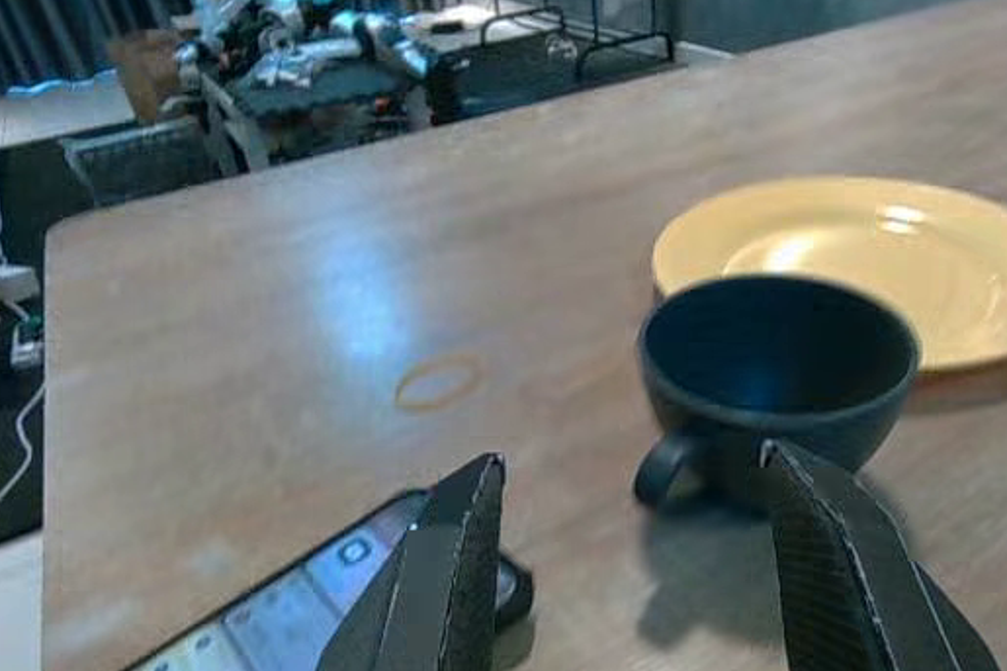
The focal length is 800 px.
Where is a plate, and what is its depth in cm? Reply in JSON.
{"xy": [978, 274], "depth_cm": 42.0}
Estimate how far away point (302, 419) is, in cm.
38.0
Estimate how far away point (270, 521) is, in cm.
32.3
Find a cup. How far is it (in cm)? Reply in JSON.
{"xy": [755, 362], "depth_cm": 32.2}
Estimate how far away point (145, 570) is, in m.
0.307
